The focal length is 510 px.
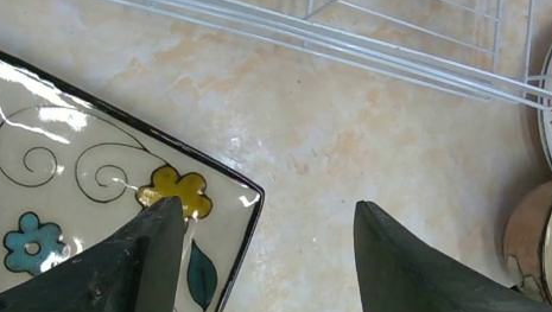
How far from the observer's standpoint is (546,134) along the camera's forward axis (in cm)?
48.6

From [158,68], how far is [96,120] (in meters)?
0.059

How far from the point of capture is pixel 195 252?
340 mm

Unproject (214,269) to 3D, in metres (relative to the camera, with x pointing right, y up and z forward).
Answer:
(-0.041, -0.075, 0.340)

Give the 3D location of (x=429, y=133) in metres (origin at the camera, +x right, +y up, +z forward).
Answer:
(0.133, 0.020, 0.448)

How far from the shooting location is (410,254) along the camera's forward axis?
101mm

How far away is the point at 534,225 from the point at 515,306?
0.393 m

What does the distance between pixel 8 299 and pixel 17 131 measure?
24.5 cm

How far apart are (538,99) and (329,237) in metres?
0.258

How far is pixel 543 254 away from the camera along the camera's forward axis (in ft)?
1.360

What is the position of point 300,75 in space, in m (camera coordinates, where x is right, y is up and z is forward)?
(0.019, 0.062, 0.391)

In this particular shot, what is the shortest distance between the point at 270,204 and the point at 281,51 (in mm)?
114

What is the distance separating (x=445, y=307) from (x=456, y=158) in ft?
1.342

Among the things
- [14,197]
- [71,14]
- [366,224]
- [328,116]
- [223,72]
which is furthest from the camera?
[328,116]

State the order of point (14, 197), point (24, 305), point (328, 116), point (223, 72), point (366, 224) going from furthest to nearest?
1. point (328, 116)
2. point (223, 72)
3. point (14, 197)
4. point (366, 224)
5. point (24, 305)

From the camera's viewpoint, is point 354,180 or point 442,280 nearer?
point 442,280

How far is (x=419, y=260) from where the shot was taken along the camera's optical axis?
0.099 m

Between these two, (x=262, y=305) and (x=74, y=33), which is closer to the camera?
(x=74, y=33)

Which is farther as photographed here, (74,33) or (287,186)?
(287,186)

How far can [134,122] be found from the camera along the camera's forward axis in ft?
1.024

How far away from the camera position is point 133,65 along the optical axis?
0.335 m

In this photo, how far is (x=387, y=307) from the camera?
0.352 ft

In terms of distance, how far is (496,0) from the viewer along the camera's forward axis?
48.6 cm
